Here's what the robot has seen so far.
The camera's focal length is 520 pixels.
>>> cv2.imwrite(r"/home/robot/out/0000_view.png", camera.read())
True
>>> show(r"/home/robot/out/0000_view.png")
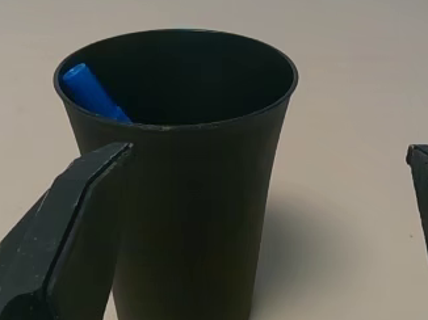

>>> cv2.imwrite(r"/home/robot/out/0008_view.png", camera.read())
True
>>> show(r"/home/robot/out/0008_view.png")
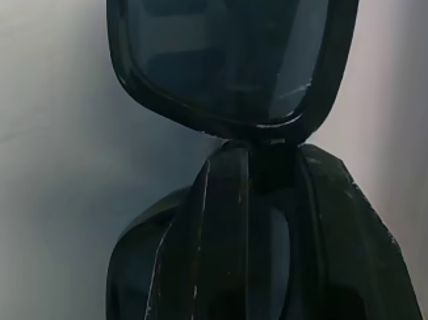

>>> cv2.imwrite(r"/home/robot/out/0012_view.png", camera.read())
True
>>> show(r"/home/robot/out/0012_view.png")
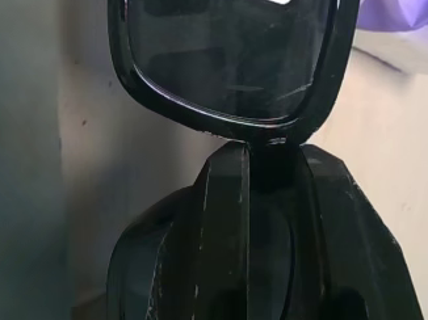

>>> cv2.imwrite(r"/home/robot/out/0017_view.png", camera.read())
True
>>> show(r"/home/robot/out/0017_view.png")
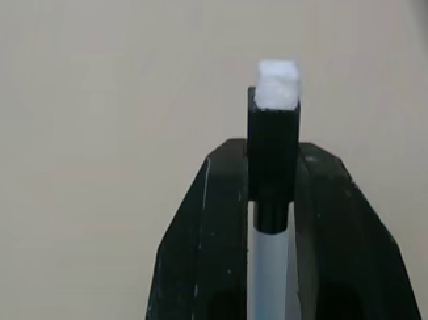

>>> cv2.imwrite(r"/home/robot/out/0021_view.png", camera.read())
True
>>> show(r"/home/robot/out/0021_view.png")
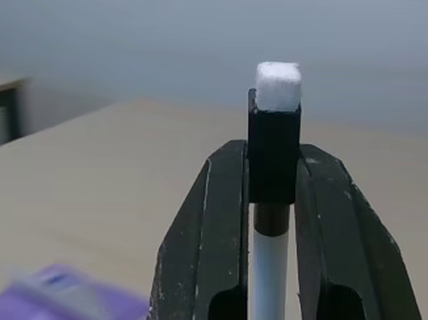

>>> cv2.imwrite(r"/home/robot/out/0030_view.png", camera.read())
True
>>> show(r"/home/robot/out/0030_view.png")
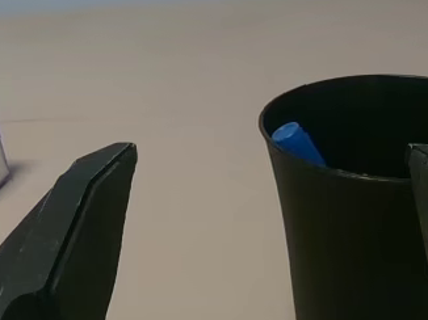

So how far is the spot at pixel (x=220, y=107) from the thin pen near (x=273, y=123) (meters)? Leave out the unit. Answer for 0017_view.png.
0.094
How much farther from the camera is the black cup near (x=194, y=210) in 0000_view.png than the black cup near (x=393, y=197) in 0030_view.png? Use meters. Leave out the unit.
0.032
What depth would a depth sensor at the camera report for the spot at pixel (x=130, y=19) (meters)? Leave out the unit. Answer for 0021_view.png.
1.673
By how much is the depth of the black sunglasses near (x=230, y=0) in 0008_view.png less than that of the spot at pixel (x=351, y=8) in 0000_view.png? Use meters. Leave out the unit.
0.525
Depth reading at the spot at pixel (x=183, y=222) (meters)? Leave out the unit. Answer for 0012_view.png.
0.099
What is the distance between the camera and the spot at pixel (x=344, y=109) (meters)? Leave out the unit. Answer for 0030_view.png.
0.200
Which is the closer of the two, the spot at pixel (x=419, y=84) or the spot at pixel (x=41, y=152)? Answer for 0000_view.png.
spot at pixel (x=41, y=152)
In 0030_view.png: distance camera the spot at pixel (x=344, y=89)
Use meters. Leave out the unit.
0.199
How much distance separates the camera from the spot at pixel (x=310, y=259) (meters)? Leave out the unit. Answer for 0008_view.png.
0.088
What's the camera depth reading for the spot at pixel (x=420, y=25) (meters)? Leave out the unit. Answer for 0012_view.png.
0.194
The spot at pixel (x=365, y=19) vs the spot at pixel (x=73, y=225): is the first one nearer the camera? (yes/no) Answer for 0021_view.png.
no
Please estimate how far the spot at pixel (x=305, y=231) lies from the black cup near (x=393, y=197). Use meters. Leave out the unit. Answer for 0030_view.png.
0.036
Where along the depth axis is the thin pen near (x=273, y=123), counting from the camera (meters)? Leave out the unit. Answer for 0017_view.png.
0.114
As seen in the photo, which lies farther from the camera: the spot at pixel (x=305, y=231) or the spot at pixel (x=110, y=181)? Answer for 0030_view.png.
spot at pixel (x=305, y=231)
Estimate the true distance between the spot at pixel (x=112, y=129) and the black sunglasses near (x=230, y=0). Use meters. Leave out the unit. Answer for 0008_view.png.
0.085
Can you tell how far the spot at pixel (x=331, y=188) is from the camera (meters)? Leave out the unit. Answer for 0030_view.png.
0.142
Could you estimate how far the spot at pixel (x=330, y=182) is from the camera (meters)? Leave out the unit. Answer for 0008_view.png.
0.102
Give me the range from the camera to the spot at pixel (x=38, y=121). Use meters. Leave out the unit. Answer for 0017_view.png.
0.200
